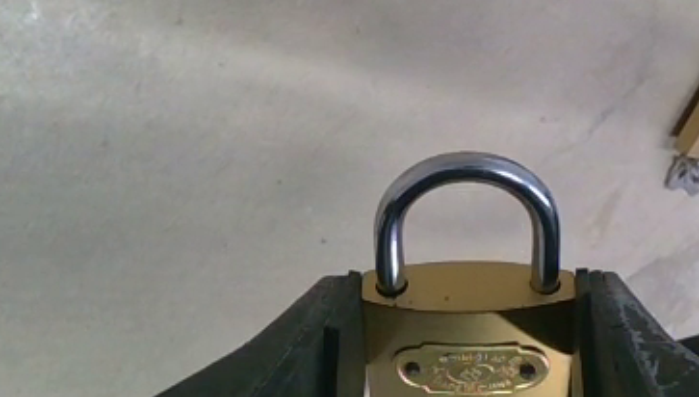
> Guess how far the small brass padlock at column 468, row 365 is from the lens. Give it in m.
0.139 m.
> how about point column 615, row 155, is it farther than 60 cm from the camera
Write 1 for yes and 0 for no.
0
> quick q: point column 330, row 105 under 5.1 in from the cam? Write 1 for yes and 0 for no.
0
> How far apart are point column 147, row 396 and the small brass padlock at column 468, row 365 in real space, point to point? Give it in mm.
153 mm.
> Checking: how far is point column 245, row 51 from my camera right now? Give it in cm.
20.4 cm.
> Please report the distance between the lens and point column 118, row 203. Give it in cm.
21.5 cm.
